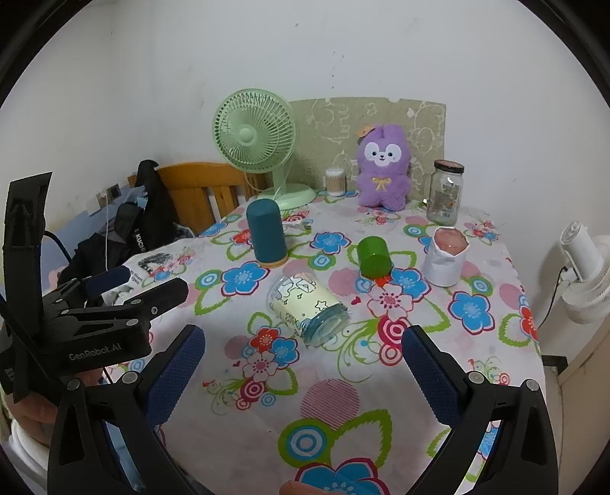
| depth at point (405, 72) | 16.1 in |
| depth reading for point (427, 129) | 18.8 in |
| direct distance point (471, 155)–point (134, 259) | 42.0 in |
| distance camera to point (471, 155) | 18.0 in |
